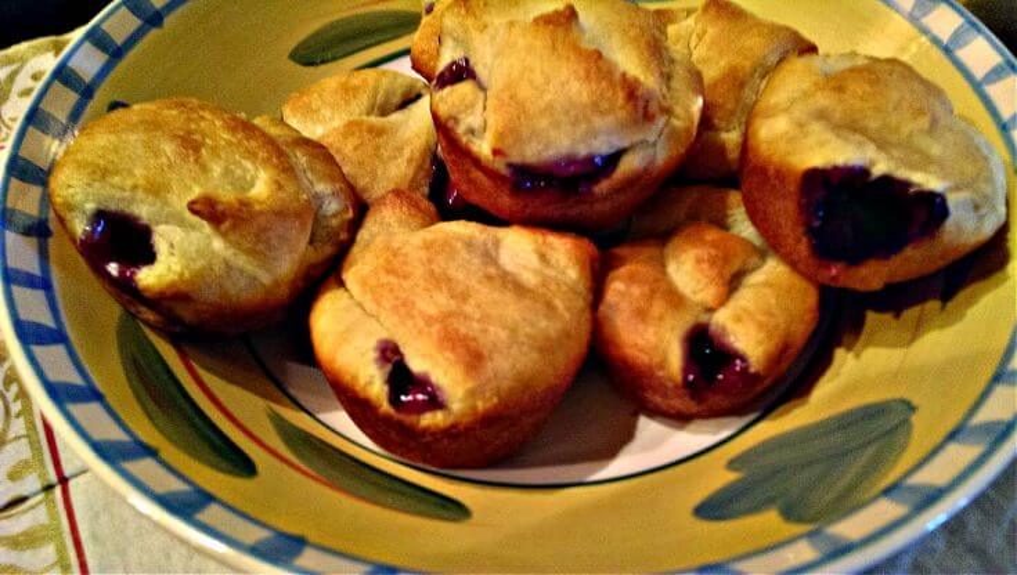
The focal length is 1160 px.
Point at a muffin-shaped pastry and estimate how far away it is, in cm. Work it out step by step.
Pixel: (202, 212)
Edge pixels: (50, 184), (349, 239)
Span in pixels = sqrt((349 - 50)^2 + (239 - 184)^2) = 304 px
Real span ≈ 7.2 cm
Distance from the camera = focal length * real span / span in pixels = 1160 * 7.2 / 304 = 27.5 cm
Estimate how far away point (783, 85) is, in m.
0.294
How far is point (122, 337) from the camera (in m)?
0.284
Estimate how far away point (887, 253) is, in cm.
27.6
